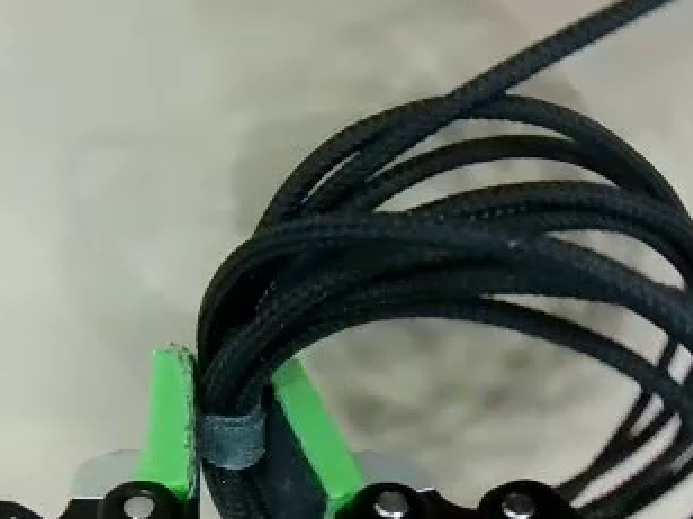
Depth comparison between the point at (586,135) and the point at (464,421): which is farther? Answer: point at (464,421)
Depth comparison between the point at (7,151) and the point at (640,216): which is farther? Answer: point at (7,151)
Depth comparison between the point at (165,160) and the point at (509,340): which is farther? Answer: point at (509,340)
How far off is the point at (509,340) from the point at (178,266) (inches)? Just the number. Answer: 3
